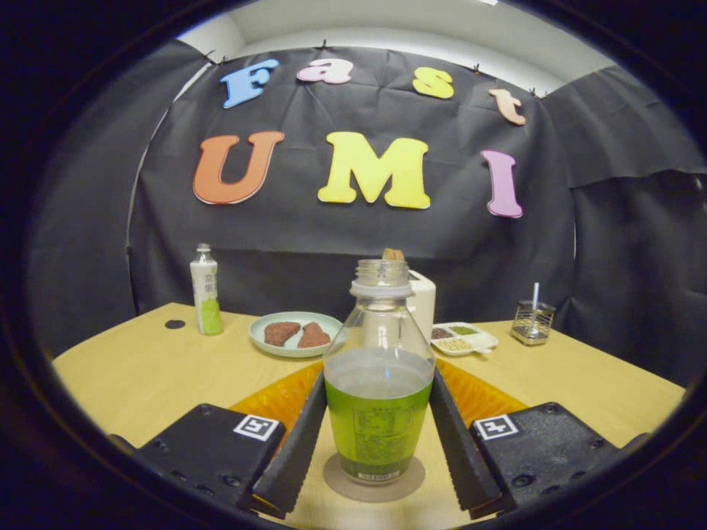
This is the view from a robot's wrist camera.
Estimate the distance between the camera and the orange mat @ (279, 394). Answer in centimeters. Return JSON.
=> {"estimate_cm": 10.0}
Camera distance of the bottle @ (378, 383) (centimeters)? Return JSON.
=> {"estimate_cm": 9.5}
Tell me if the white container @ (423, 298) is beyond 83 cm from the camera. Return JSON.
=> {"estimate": false}
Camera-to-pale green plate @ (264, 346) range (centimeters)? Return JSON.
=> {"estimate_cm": 39.5}
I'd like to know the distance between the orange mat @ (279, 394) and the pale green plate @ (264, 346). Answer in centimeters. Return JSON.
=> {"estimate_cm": 33.5}
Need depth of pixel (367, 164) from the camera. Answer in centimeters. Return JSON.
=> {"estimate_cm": 67.6}
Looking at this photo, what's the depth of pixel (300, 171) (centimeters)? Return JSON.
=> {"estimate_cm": 66.4}
